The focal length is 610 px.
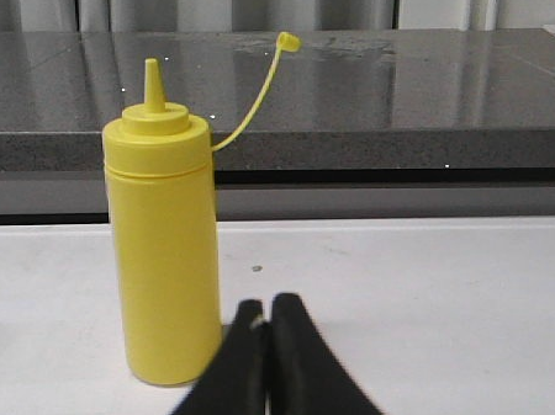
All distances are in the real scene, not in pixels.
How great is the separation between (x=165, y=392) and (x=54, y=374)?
77mm

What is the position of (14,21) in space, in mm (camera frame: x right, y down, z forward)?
(-495, -350, 1127)

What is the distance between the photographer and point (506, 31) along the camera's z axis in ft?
3.45

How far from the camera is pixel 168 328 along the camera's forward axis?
37.7cm

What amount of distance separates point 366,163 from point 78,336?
29.9cm

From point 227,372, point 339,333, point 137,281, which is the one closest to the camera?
point 227,372

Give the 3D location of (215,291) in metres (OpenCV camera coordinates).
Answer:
(-0.040, 0.053, 0.390)

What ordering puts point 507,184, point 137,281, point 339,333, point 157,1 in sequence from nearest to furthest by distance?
1. point 137,281
2. point 339,333
3. point 507,184
4. point 157,1

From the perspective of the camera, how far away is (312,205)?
610mm

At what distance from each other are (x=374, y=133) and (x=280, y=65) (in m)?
0.30

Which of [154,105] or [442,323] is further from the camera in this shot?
[442,323]

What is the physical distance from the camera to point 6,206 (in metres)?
0.61

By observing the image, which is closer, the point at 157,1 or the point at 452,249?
the point at 452,249

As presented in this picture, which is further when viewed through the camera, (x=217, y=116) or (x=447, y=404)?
(x=217, y=116)

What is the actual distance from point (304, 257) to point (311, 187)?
0.288ft

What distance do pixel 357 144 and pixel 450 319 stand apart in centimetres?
18.8

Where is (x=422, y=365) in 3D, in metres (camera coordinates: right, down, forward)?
(0.096, 0.104, 0.413)

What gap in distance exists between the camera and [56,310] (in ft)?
1.54

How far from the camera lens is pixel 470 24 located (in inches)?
42.76

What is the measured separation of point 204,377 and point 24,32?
111.8 centimetres

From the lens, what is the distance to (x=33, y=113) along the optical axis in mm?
618

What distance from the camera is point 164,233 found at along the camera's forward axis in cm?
34.6

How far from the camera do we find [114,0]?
1082 millimetres
